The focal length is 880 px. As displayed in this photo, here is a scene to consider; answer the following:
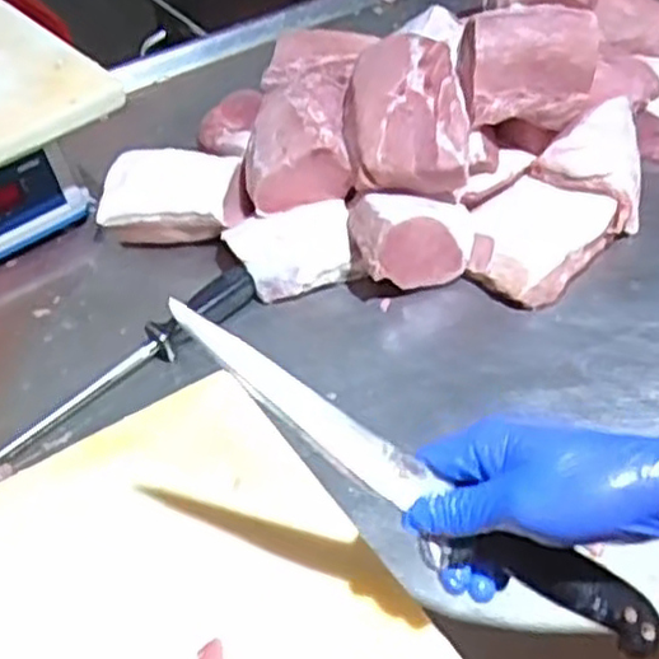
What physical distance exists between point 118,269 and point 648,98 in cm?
64.5

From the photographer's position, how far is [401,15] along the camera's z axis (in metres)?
1.44

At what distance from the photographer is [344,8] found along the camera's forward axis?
146.5 cm

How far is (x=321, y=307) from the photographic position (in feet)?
3.05

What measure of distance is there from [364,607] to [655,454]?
7.85 inches

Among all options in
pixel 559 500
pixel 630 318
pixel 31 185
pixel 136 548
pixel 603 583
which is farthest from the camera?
pixel 31 185

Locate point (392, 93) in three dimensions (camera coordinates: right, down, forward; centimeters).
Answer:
(6.6, -24.7, 93.4)

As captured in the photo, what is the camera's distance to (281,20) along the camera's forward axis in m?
1.41

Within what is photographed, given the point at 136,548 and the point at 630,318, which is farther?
the point at 630,318

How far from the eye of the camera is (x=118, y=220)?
1.00m

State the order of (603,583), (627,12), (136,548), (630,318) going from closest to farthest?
(603,583)
(136,548)
(630,318)
(627,12)

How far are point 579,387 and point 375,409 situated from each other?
0.619 feet

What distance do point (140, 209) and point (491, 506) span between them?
26.79 inches

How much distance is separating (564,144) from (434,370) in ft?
0.93

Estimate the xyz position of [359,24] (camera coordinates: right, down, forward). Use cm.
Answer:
(4.8, -49.2, 144.5)

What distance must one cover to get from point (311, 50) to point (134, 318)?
53.4 centimetres

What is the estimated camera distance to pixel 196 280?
38.98 inches

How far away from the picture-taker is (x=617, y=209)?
36.20 inches

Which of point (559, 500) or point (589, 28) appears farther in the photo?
point (589, 28)

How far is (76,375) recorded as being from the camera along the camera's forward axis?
879mm

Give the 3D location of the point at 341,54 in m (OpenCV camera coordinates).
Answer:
(0.016, -0.382, 1.238)

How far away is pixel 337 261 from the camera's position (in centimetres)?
92.6

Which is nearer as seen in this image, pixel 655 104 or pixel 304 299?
pixel 304 299
